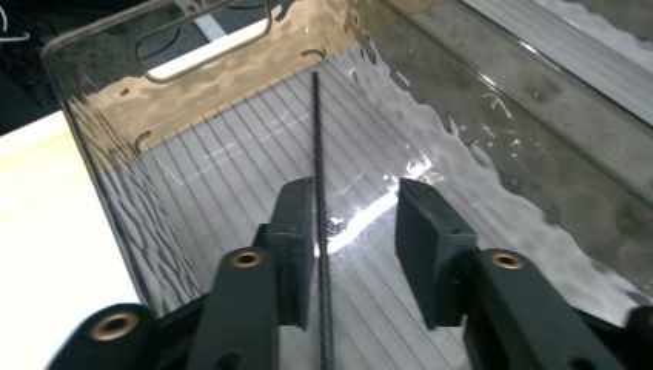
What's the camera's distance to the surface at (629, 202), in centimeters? The depth is 11.9 cm.
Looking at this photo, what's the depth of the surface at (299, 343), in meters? I'd estimate 0.162 m.
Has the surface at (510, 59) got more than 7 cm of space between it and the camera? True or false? true
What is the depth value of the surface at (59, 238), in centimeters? Its depth is about 19.5 cm.
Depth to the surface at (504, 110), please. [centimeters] Roughly 14.2 cm.
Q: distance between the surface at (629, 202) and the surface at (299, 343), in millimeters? approx 148 mm
